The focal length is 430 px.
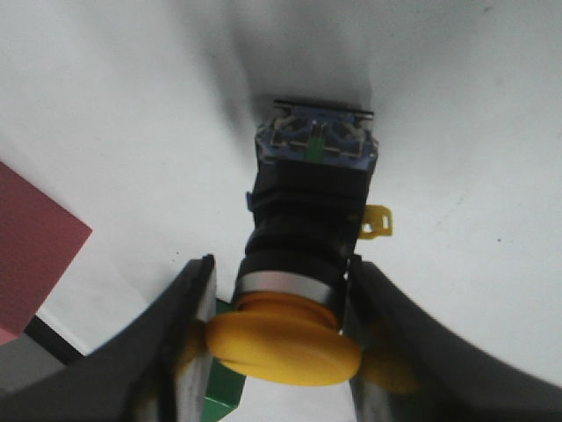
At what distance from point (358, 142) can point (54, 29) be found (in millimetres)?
104

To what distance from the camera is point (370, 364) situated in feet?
0.31

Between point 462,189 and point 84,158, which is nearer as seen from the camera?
point 462,189

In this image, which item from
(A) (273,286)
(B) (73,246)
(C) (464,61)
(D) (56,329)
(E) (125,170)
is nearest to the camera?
(A) (273,286)

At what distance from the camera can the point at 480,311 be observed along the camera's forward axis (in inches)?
7.57

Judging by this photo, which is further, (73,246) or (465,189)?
(73,246)

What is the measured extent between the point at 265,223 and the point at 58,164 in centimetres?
11.9

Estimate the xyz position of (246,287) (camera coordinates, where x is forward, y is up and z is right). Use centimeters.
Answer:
(9.8, -2.2, -0.8)

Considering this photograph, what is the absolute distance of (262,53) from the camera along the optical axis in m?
0.13

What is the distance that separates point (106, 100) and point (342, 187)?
95 mm

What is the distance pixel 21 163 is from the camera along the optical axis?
19.0 cm

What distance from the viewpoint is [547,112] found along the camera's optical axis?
122 millimetres

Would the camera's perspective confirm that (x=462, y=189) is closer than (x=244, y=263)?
No

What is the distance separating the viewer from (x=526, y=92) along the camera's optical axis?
0.12 metres

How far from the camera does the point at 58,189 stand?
197mm

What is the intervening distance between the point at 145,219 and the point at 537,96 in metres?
0.16

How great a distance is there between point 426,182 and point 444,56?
4.6 cm

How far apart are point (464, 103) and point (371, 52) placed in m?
0.03

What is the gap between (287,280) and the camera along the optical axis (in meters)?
0.10

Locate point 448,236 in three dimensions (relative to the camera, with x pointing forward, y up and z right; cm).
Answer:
(16.5, -1.7, 6.3)

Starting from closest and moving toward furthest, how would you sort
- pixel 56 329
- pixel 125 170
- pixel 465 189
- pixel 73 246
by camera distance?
pixel 465 189 → pixel 125 170 → pixel 73 246 → pixel 56 329

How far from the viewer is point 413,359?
0.232 ft

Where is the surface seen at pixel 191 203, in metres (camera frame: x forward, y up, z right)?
(0.184, -0.005, -0.038)
